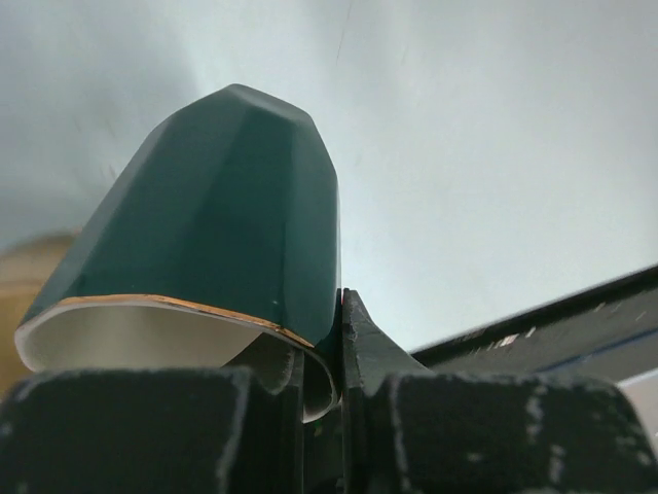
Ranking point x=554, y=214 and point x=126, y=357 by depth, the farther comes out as point x=554, y=214.
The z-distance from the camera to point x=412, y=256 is 341 mm.
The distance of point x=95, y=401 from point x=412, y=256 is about 320 mm.
